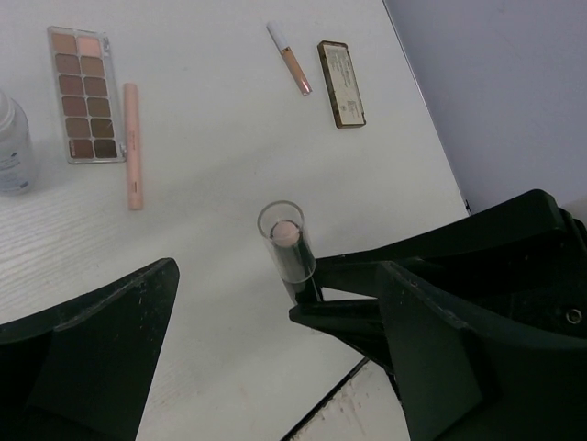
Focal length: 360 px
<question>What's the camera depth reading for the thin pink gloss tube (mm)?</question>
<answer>480 mm</answer>
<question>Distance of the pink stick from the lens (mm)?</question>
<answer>356 mm</answer>
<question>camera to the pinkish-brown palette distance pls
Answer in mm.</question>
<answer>342 mm</answer>
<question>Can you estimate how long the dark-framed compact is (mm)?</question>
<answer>130 mm</answer>
